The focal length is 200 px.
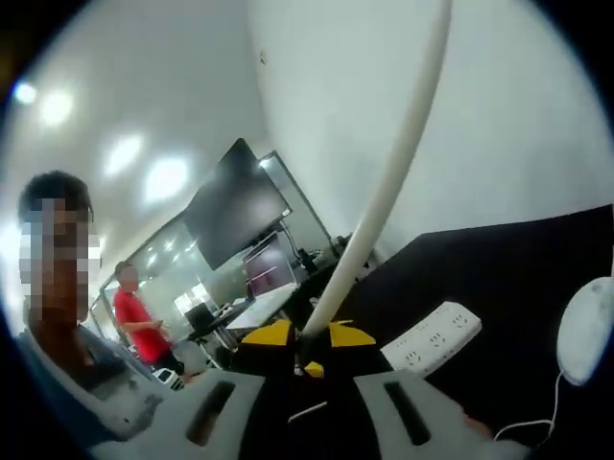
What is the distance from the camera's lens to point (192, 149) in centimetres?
188.0

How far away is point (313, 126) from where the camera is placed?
4.287 ft

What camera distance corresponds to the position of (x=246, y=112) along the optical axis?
1.840 meters

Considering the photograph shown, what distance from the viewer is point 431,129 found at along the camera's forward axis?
0.496 metres

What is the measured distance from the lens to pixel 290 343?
3.58 inches

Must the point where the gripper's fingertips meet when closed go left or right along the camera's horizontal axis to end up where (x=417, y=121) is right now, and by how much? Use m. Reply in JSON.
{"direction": "right", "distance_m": 0.040}

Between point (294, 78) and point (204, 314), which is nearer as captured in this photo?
point (294, 78)

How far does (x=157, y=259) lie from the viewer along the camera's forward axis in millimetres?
2888

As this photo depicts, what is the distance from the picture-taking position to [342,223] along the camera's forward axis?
2.078m

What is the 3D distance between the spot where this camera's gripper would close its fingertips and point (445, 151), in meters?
0.635

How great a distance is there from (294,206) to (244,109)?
158.3cm

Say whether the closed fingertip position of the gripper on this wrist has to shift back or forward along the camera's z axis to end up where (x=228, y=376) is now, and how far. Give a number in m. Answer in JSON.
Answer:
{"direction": "back", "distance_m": 0.071}

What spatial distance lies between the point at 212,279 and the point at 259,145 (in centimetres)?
218.9

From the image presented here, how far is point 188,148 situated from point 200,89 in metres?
0.758

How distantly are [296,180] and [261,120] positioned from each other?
1044mm

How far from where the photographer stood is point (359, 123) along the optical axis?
84.1 centimetres

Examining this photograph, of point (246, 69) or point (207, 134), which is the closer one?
point (246, 69)

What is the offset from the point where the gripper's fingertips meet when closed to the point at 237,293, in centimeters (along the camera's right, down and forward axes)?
(-114.4, 93.2, 285.3)

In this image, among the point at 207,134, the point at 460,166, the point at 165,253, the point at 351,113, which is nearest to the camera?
the point at 460,166

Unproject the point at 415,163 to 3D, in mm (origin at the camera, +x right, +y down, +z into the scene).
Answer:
(408, -261, 666)

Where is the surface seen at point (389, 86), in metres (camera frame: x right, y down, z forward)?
(0.277, -0.501, 0.528)

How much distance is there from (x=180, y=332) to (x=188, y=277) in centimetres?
114.4

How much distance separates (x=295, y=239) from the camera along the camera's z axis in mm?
3001

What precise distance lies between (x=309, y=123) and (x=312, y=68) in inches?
19.93

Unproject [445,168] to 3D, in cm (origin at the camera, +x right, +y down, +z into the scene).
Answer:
(45.1, -21.0, 53.5)

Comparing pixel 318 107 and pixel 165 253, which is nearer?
pixel 318 107

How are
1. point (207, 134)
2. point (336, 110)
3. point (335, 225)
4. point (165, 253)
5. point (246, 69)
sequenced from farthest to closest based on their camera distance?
point (165, 253)
point (335, 225)
point (207, 134)
point (246, 69)
point (336, 110)
